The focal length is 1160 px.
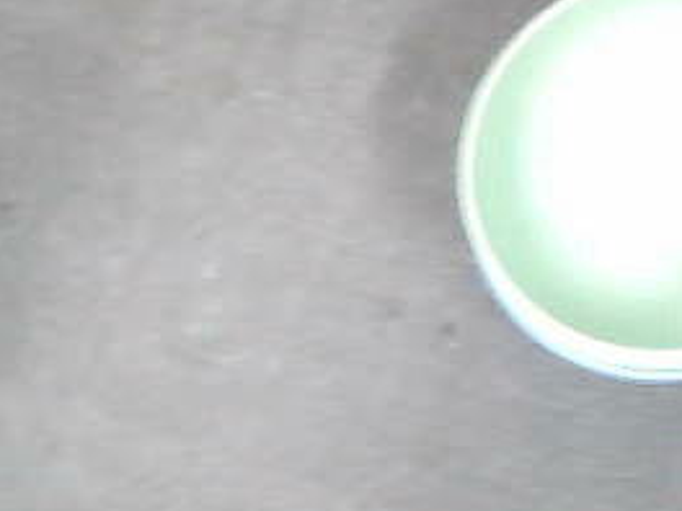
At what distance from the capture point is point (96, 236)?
526 mm

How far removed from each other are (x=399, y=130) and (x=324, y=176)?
39mm

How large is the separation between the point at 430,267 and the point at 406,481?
9.2 centimetres

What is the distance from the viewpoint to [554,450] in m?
0.454

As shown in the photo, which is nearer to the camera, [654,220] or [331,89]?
[654,220]

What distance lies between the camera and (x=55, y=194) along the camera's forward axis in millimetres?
537

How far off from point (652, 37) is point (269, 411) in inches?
8.08

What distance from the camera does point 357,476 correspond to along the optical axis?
46.3 cm

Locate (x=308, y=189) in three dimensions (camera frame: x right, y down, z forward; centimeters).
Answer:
(-1.4, -2.9, 51.6)

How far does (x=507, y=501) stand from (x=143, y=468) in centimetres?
15.1

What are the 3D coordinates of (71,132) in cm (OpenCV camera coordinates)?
(-12.6, -5.7, 54.9)

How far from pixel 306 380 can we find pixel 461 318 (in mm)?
69

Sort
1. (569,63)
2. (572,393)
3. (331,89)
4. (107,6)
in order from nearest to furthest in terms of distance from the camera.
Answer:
(569,63)
(572,393)
(331,89)
(107,6)

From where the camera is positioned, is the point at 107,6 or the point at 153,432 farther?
the point at 107,6

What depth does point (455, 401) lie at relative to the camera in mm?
468

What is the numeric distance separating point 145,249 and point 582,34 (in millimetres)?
209

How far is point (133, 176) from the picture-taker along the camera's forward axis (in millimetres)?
534

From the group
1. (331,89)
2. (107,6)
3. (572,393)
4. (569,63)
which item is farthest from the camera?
(107,6)

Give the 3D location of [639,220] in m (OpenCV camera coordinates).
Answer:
(0.112, -0.013, 0.445)

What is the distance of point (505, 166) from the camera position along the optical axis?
42.7 cm

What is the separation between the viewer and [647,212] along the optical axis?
0.445m

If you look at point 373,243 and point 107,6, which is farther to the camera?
point 107,6

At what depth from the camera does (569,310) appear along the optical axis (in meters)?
0.416
